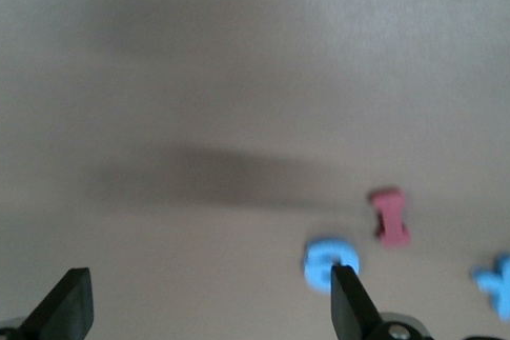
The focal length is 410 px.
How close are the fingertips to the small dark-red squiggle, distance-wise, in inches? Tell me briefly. About 4.5 in.
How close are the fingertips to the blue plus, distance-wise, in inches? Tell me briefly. About 7.2 in.
